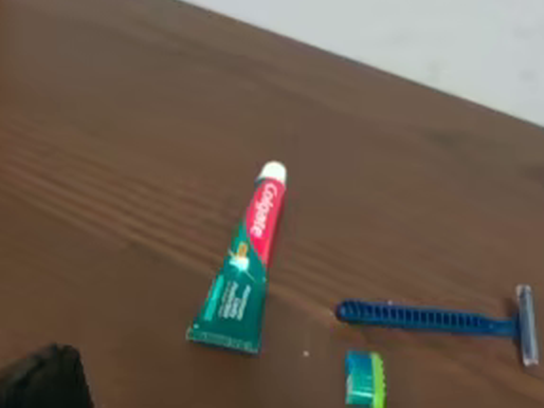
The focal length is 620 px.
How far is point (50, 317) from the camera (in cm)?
28.5
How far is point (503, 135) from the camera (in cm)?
57.6
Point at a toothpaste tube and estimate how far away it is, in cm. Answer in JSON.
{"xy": [228, 325], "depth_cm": 29.7}
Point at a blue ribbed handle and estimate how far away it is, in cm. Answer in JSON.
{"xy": [353, 312], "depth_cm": 33.1}
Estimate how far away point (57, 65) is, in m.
0.480
